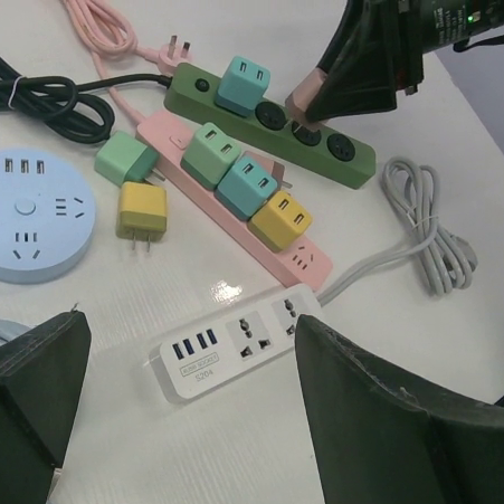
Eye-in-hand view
### Please report the left/right offset of the round blue socket at (24, 209) from the gripper. Round it.
5 in left.

### Distance of the teal USB plug at (241, 88) from the gripper fingertips? Round it.
13 in.

### Please estimate how far the green power strip at (326, 151) lies ahead of the gripper tips along its pointing axis. Round it.
13 in.

### Is the gripper more to the left than the green power strip at (326, 151) is? Yes or no?
Yes.

### Check whether the white power strip at (202, 354) sits less than 4 in away from the jaw tips. Yes or no?
No.

